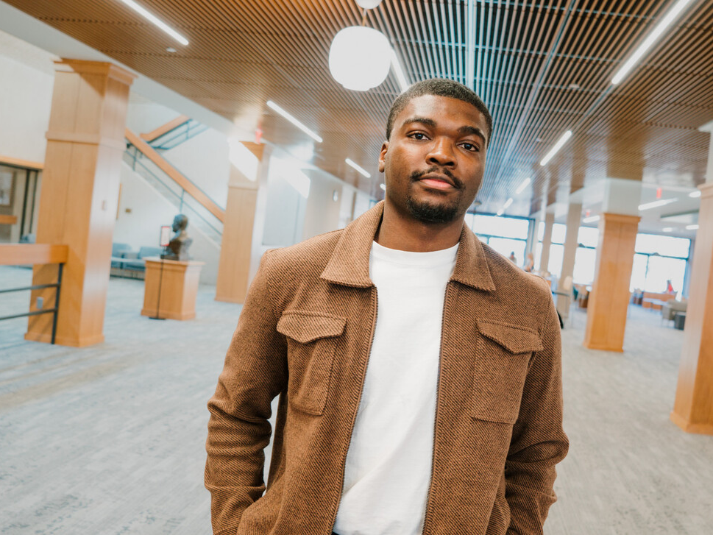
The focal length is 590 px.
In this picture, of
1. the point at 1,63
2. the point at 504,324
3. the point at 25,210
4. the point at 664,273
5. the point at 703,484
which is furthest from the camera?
the point at 664,273

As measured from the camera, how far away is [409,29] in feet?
15.3

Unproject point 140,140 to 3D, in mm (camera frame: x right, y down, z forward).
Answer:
(-6178, -3649, 16950)

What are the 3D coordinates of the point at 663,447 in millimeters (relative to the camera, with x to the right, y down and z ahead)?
(2901, 1704, 5543)

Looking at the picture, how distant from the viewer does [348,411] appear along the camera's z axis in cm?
112

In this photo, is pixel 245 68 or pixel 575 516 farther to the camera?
pixel 245 68

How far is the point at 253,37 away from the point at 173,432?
3.46 m

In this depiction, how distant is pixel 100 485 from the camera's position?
11.2 feet

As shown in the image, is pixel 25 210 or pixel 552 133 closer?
pixel 552 133

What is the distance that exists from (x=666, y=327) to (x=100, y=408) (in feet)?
56.7

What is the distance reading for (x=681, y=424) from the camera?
634cm

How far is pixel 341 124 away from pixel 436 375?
8.05m

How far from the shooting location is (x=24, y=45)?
11326 mm

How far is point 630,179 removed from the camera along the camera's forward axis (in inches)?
437

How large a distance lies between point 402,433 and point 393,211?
0.45 meters

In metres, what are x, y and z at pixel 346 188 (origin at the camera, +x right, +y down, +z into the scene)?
(-0.32, -2.64, 19.61)

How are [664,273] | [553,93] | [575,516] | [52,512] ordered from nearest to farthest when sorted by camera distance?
[52,512] < [575,516] < [553,93] < [664,273]

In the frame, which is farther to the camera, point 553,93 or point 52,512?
point 553,93

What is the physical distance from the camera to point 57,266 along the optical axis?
671cm

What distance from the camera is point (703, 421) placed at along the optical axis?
6220mm

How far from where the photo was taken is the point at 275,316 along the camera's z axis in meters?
1.23

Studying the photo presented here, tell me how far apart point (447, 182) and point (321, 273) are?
312 millimetres

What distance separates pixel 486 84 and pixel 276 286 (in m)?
5.26
